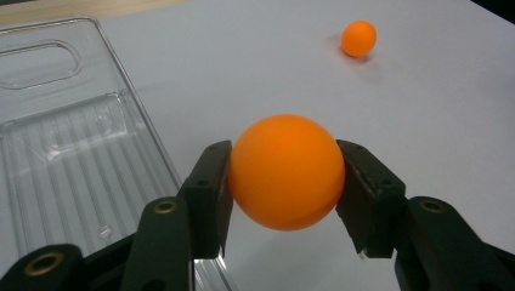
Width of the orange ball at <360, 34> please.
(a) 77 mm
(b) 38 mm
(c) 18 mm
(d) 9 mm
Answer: b
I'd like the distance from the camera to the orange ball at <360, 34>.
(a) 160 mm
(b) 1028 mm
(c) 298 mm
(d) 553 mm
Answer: c
